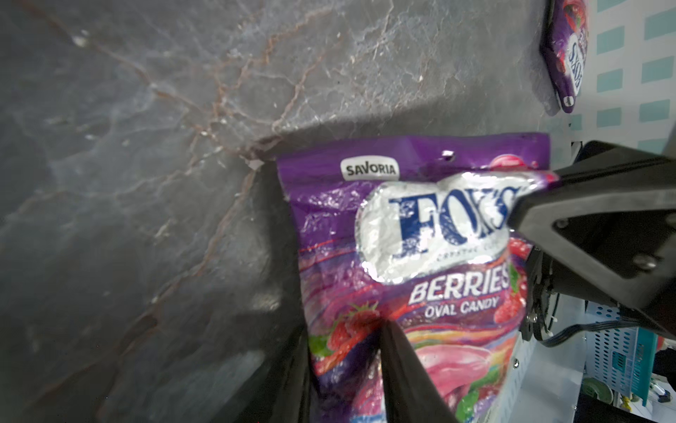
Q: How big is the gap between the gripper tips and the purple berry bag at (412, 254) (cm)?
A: It's 4.4 cm.
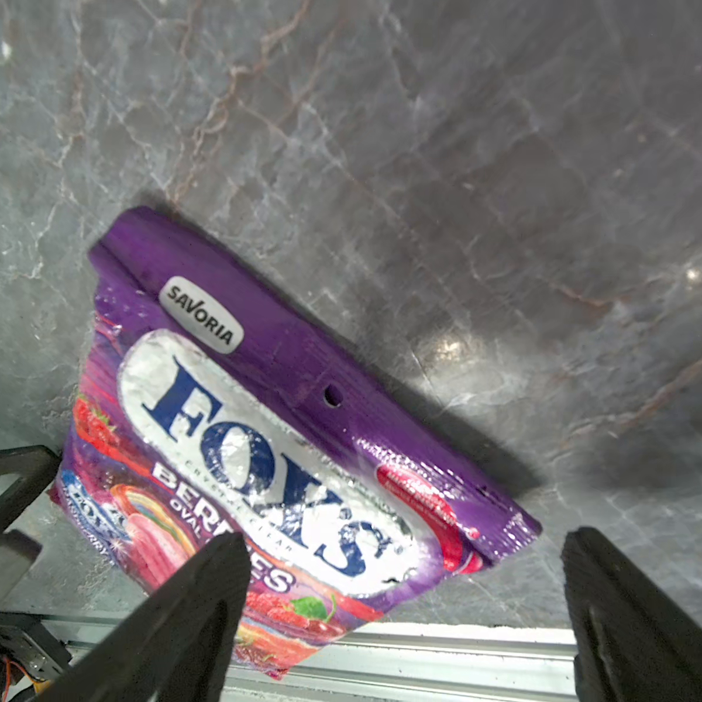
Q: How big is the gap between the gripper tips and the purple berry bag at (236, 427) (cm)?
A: It's 5.6 cm.
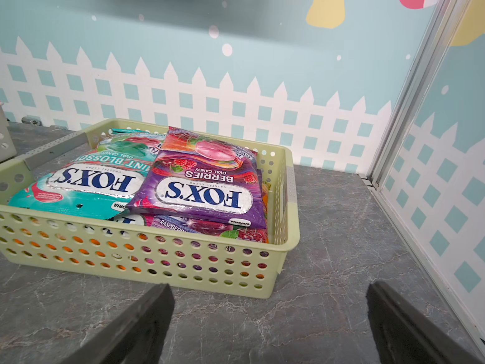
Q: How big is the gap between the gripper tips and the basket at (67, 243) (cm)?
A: It's 21.1 cm.
